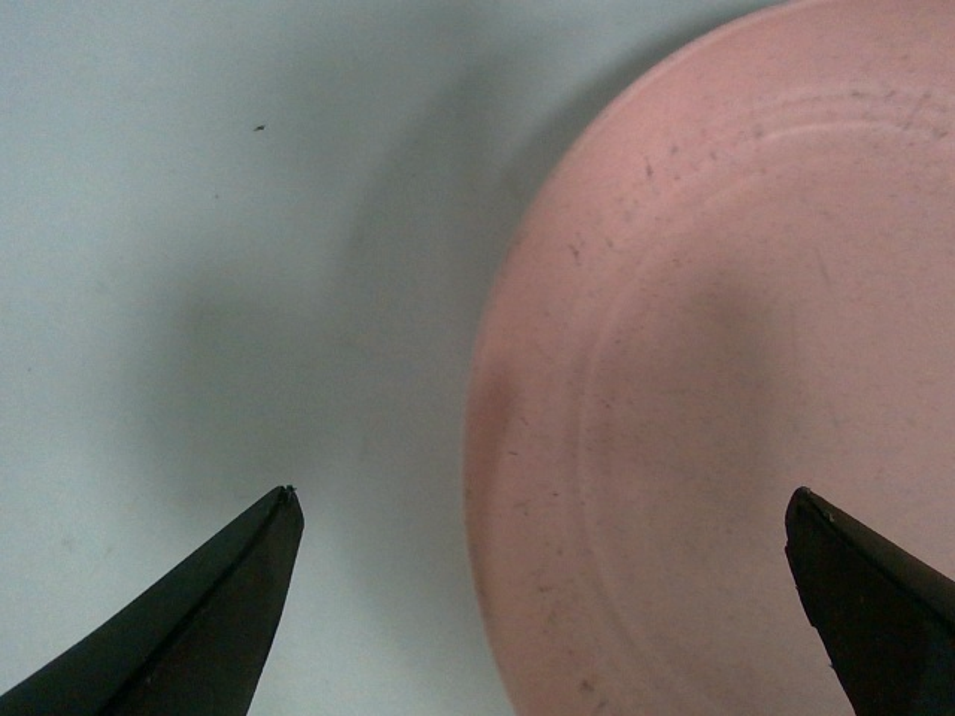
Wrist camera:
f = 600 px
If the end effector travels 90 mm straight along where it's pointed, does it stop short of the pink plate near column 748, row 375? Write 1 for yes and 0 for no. 0
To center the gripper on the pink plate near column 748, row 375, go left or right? right
